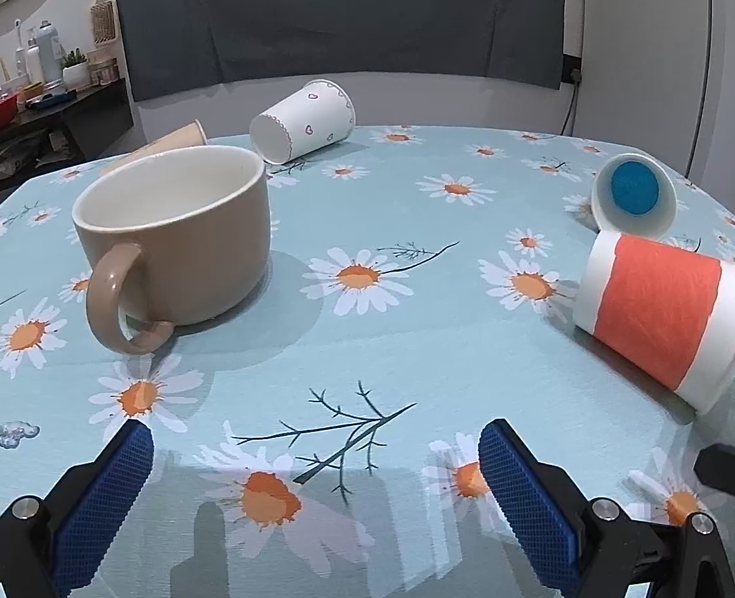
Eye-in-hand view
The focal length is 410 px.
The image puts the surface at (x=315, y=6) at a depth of 0.763 metres.
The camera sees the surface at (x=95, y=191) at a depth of 0.172 metres.
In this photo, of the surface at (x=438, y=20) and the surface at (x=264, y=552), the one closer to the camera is the surface at (x=264, y=552).
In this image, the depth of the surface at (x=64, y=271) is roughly 0.226 metres.
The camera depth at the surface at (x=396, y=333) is 0.195 metres.
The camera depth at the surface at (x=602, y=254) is 0.170 metres.
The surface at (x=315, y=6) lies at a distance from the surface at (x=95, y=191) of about 0.860 metres.
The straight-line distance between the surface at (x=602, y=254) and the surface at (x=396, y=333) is 0.109 metres.
